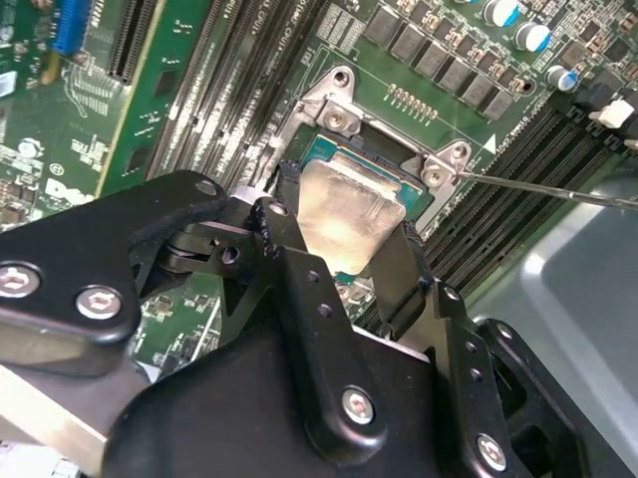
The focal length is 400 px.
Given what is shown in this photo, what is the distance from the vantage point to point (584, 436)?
3.36 inches

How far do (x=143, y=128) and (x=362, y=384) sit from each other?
4.32 inches

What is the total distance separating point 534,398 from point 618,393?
0.064 metres

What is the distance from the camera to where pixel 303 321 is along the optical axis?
7.4 centimetres

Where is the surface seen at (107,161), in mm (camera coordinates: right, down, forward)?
(-66, -24, 123)

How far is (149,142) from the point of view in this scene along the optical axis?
14.2 centimetres

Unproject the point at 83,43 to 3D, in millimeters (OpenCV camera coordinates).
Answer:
(-80, -67, 135)

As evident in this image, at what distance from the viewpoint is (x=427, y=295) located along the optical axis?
0.120m

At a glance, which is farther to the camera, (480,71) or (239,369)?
(480,71)

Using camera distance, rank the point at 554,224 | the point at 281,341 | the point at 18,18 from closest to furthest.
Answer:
the point at 281,341, the point at 18,18, the point at 554,224

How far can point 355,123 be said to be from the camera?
150 millimetres

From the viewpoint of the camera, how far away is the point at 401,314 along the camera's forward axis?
0.414 ft

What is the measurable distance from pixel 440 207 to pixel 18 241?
0.487ft

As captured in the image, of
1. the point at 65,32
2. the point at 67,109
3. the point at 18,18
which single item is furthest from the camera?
the point at 67,109

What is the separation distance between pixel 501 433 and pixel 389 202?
0.287ft

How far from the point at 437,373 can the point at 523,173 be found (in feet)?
0.367

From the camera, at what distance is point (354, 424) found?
5.9cm

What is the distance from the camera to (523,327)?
0.175 m

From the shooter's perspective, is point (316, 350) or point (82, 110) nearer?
point (316, 350)

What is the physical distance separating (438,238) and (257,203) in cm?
9.6

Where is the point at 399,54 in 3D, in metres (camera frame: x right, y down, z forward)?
(0.028, -0.062, 0.134)

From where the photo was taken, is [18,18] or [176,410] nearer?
[176,410]

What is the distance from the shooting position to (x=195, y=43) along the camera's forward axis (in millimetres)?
131
